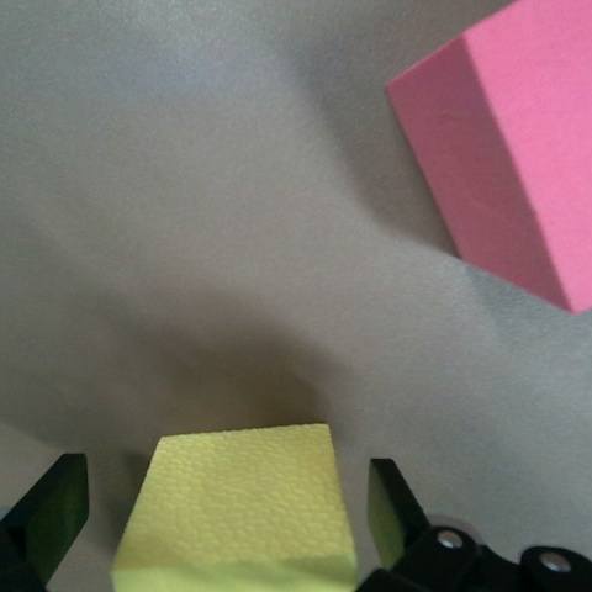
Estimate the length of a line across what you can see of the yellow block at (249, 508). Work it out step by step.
Real size ≈ 5.7 cm
Endpoints: (135, 508), (343, 508)
Size in pixels = 343 - 135 = 208 px
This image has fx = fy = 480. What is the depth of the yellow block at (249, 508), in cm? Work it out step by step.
Depth = focal length · real size / size in pixels = 480 · 5.7 / 208 = 13.2 cm
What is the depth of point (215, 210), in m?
0.149
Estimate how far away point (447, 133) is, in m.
0.113
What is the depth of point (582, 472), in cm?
17.0
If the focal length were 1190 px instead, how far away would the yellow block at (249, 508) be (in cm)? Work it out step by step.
Depth = focal length · real size / size in pixels = 1190 · 5.7 / 208 = 32.6 cm
